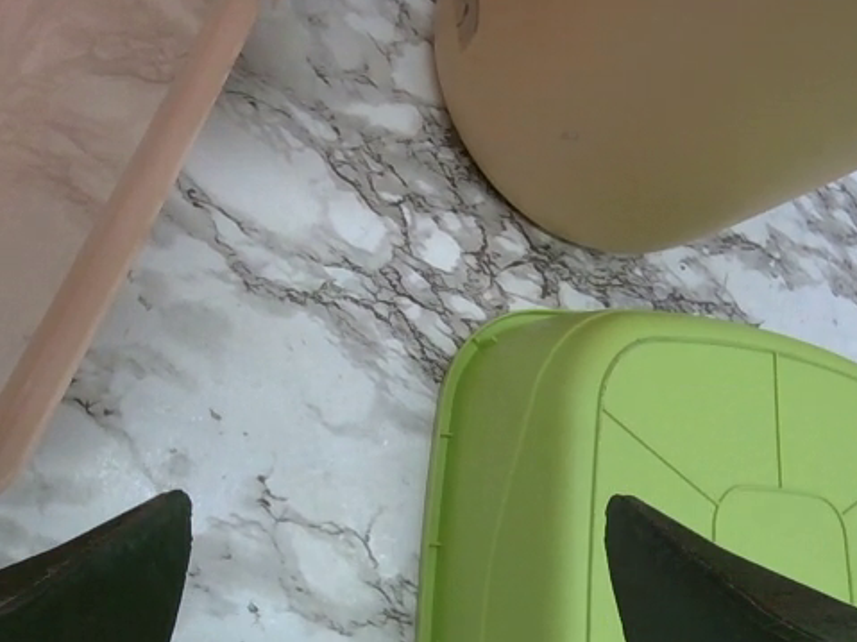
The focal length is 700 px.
(1) How much more must the gripper move forward for its fingers to be level with the green tray at column 754, row 435, in inches?
Solution: ~4.5 inches.
(2) left or right of the jaws: the green tray at column 754, row 435
Solution: Right.
